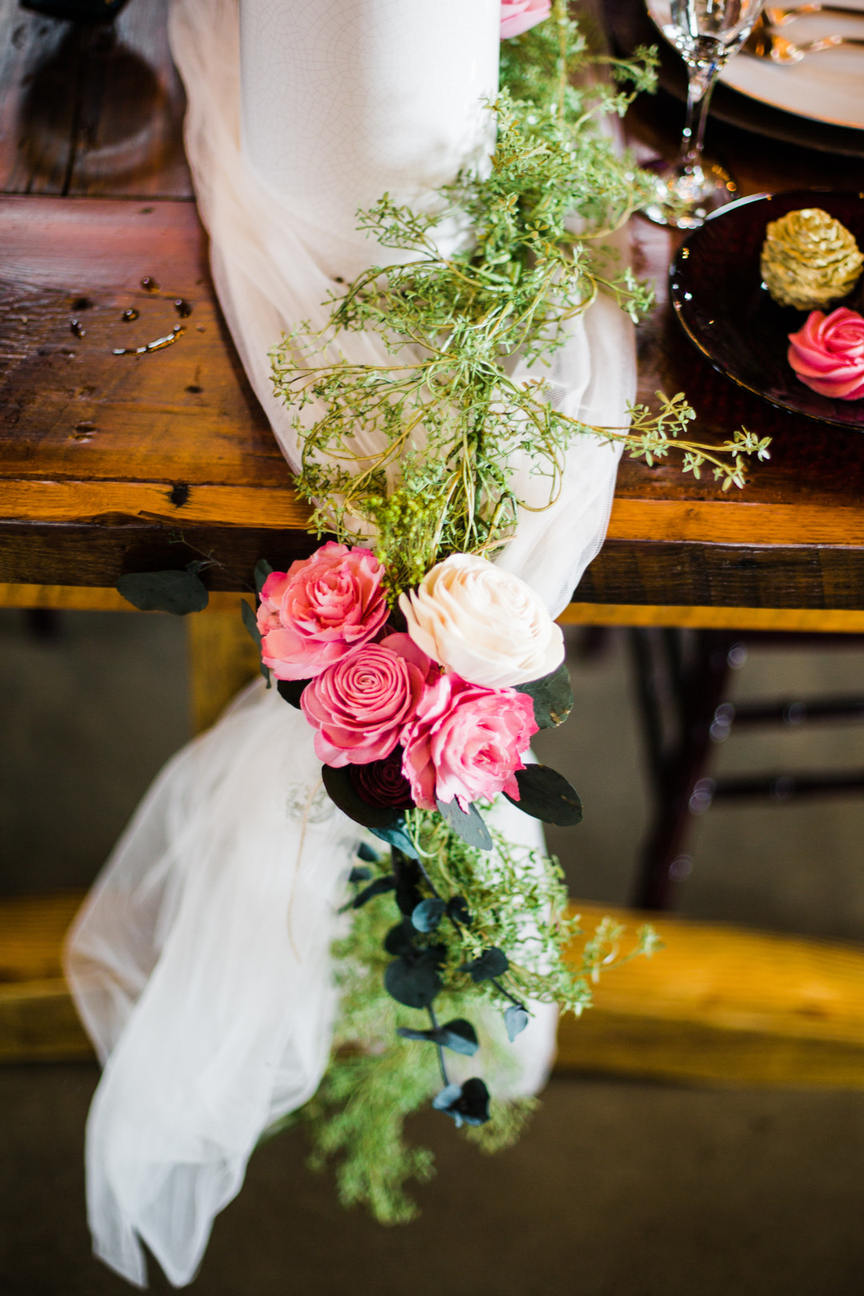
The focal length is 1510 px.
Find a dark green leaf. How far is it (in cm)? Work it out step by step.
Position in the image: (163, 591)
Opposite edges: (117, 586), (207, 597)
Span in the image = √((207 − 117)² + (597 − 586)²) = 91 px
Actual span ≈ 4.8 cm
Distance = focal length × actual span / span in the image = 1510 × 4.8 / 91 = 79.6 cm
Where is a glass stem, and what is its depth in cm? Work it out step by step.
Position in the image: (697, 112)
Opposite edges: (688, 170), (704, 65)
Span in the image = √((704 − 688)² + (170 − 65)²) = 106 px
Actual span ≈ 6.7 cm
Distance = focal length × actual span / span in the image = 1510 × 6.7 / 106 = 95.4 cm
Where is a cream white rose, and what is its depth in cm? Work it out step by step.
Position in the image: (482, 624)
Opposite edges: (412, 590), (560, 664)
Span in the image = √((560 − 412)² + (664 − 590)²) = 165 px
Actual span ≈ 7.4 cm
Distance = focal length × actual span / span in the image = 1510 × 7.4 / 165 = 67.7 cm
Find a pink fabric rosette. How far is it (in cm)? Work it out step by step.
Position in the image: (320, 610)
Opposite edges: (266, 665), (374, 556)
Span in the image = √((374 − 266)² + (665 − 556)²) = 153 px
Actual span ≈ 7.2 cm
Distance = focal length × actual span / span in the image = 1510 × 7.2 / 153 = 71.1 cm
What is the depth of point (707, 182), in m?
0.984
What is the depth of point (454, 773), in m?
0.687
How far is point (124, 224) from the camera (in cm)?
94.1
